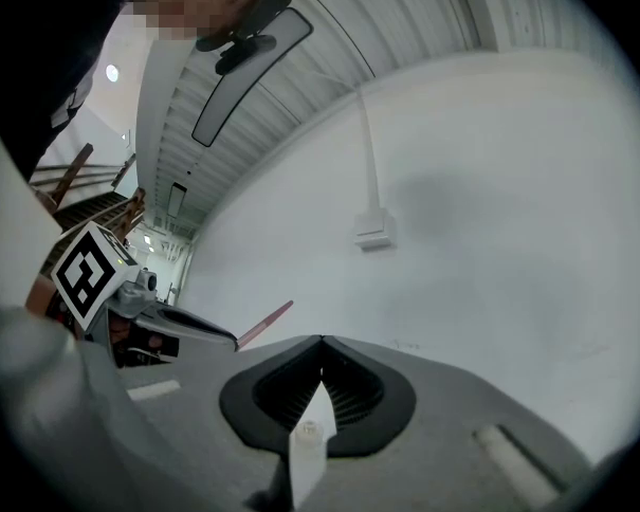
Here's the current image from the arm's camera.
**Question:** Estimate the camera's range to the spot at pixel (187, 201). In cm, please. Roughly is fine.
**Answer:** 244 centimetres

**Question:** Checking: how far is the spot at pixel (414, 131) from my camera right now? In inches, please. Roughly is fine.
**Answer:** 16 inches

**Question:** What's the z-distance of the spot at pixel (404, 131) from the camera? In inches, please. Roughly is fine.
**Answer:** 17 inches

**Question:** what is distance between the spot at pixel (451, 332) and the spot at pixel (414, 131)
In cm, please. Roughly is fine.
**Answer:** 59 centimetres

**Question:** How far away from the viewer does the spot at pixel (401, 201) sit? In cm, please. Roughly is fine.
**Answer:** 38 centimetres

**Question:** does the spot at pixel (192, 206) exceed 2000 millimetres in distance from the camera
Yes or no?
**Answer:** Yes

